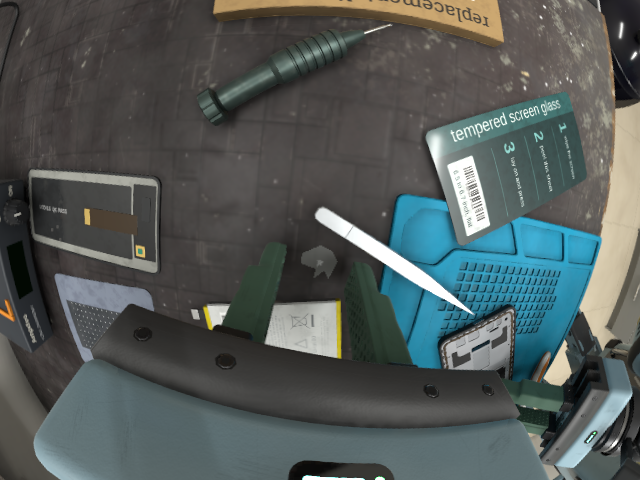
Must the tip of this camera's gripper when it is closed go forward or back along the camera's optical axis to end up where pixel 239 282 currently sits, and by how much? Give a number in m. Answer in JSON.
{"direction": "forward", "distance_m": 0.020}

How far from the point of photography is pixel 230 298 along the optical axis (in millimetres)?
175

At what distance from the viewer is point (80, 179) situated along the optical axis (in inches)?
5.75

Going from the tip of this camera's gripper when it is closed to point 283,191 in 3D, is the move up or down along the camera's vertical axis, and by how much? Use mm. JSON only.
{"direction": "up", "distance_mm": 44}

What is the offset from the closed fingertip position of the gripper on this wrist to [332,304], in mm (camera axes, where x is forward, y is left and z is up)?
(21, -10, -26)

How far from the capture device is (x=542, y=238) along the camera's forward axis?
168mm

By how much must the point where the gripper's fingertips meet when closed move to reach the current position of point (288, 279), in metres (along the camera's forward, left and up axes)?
(0.020, 0.018, -0.009)

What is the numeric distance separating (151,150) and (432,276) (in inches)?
7.83

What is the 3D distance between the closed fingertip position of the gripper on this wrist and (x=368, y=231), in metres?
0.04

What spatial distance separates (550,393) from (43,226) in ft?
1.52

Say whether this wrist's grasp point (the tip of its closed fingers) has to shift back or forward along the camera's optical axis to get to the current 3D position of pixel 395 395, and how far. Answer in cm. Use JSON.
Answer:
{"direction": "back", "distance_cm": 9.6}

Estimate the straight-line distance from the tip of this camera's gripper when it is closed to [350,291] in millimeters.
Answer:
24

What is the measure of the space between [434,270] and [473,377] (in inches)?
4.30

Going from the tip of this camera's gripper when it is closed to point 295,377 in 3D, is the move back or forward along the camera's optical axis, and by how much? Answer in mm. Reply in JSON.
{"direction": "back", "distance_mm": 97}

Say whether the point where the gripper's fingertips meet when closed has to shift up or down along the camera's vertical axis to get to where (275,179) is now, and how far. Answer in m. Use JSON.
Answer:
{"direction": "up", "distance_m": 0.050}

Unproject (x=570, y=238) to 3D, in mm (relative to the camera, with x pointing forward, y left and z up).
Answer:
(169, -217, 1)

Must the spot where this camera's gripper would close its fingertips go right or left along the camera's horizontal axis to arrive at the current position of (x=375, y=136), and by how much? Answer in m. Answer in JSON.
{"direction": "right", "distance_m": 0.034}

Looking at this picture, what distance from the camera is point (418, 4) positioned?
113 mm

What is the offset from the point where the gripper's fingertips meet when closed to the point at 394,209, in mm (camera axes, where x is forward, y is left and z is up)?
(7, -46, 34)

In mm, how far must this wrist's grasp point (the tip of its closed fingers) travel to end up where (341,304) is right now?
41
